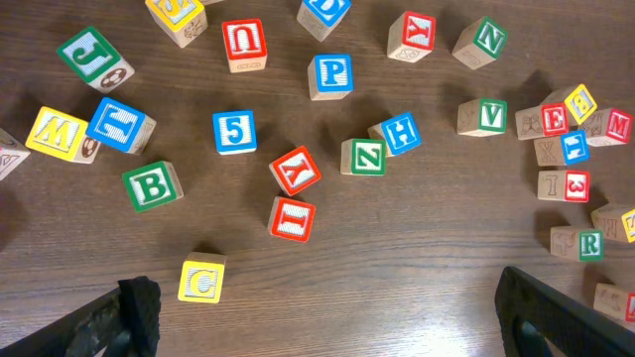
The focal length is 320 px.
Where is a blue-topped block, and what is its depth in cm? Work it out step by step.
Position in the image: (234, 123)
Endpoints: (232, 112), (237, 153)
Size in the image = √((237 − 232)² + (153 − 112)²) = 41 px
True size ≈ 3.2 cm
Depth = focal length × true size ÷ size in the image = 320 × 3.2 ÷ 41 = 25.0 cm
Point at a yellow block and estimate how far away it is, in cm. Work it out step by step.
Position in the image: (58, 130)
Endpoints: (49, 154), (64, 113)
Size in the image = √((64 − 49)² + (154 − 113)²) = 44 px
True size ≈ 3.0 cm
Depth = focal length × true size ÷ size in the image = 320 × 3.0 ÷ 44 = 21.8 cm
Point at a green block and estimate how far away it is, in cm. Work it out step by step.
Position in the image: (153, 186)
Endpoints: (146, 166), (159, 204)
Size in the image = √((159 − 146)² + (204 − 166)²) = 40 px
True size ≈ 2.9 cm
Depth = focal length × true size ÷ size in the image = 320 × 2.9 ÷ 40 = 23.2 cm
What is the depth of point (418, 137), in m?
0.28
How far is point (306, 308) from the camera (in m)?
0.29
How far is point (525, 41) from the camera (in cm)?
34.0
